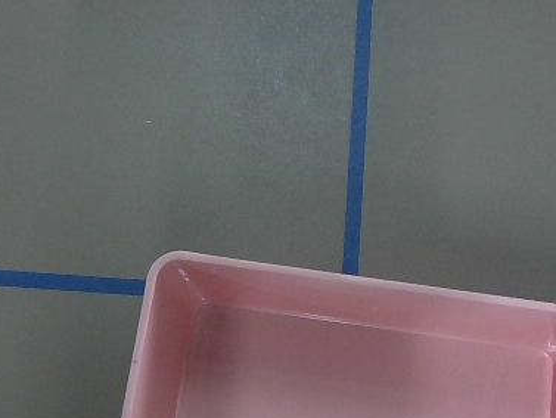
Q: distance between the spot at (555, 188) and the spot at (367, 124) (cm)?

approximately 12.7 centimeters

Estimate depth: the spot at (429, 265). Report lengths in cm.

approximately 42.9 centimeters

Judging by depth only, is the spot at (397, 307) nearer to the viewer than the spot at (555, 188)? Yes or no?

yes

Please report the distance between the lens and the spot at (367, 124). Report lengths in cm.

approximately 45.3 centimeters

